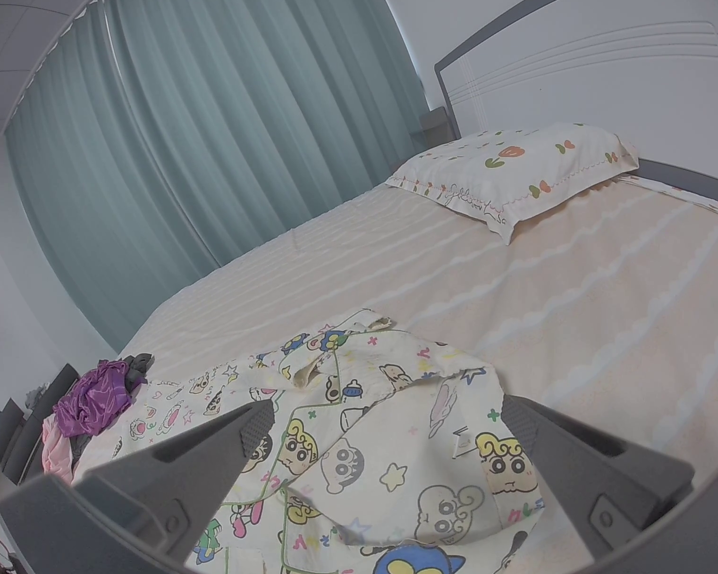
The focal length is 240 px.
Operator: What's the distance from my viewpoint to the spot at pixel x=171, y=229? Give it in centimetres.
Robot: 138.3 centimetres
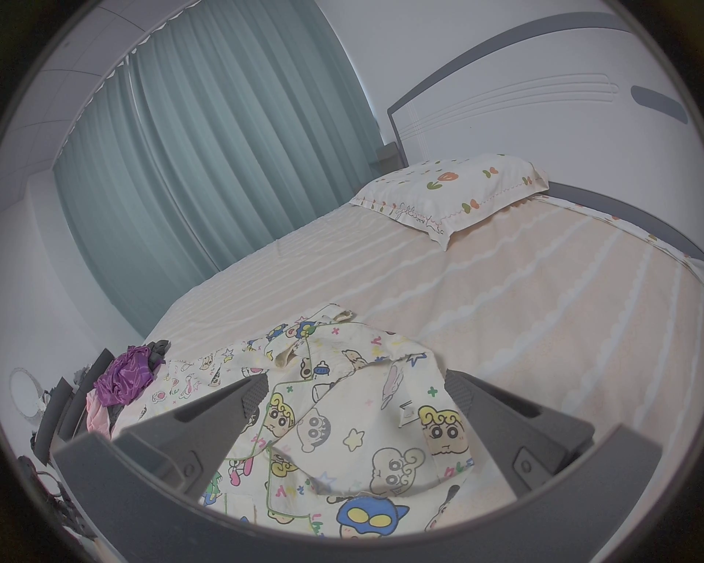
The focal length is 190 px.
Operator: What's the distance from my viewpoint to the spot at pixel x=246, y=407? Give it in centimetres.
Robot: 6.7 centimetres
